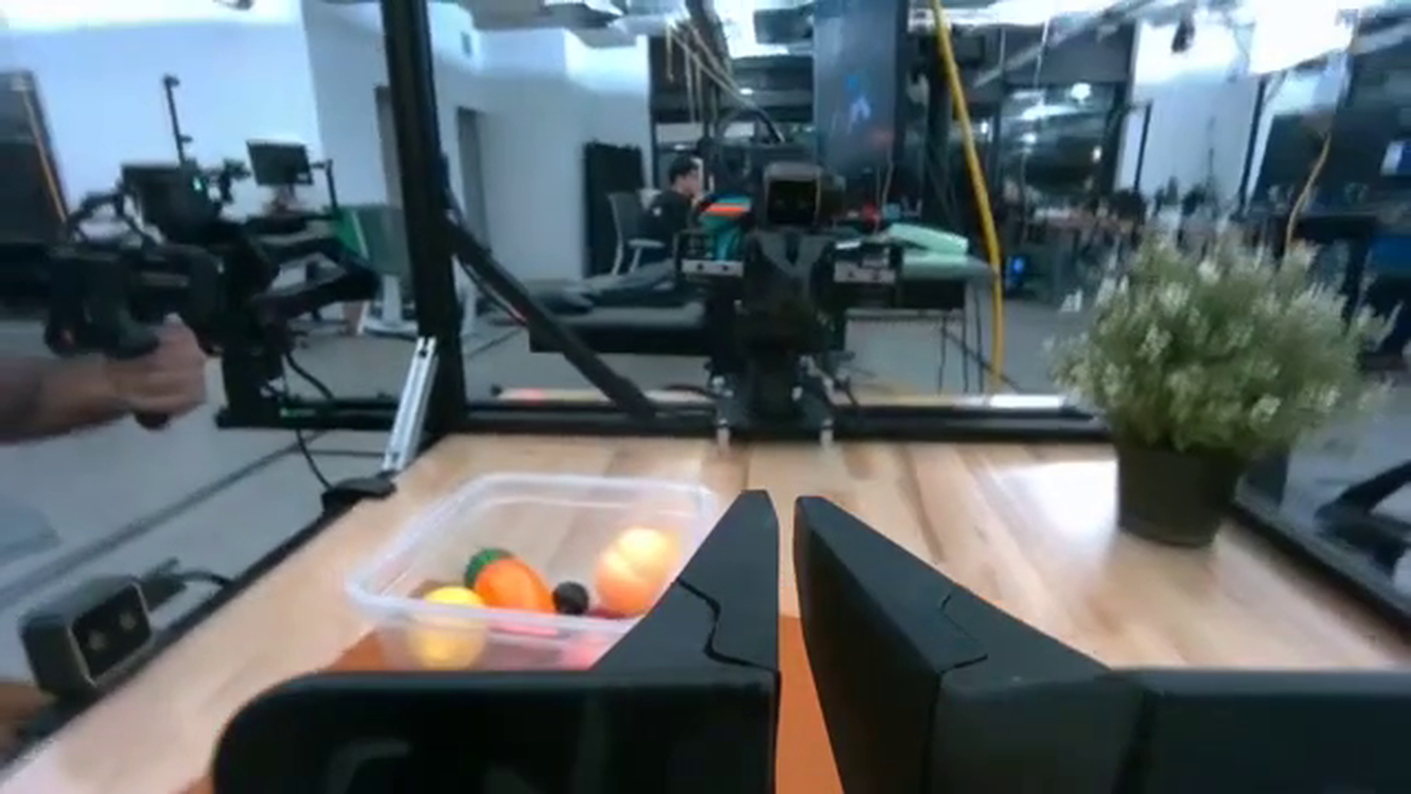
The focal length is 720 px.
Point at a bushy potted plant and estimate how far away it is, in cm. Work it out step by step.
Pixel: (1213, 360)
Edge pixels: (1121, 274), (1274, 451)
Apparent span = √((1274 − 1121)² + (451 − 274)²) = 234 px
Real span ≈ 15.0 cm
Distance = focal length × real span ÷ apparent span = 720 × 15.0 ÷ 234 = 46.2 cm
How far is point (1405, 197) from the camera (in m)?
3.70
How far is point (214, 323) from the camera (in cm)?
80.3
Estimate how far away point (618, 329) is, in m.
1.17
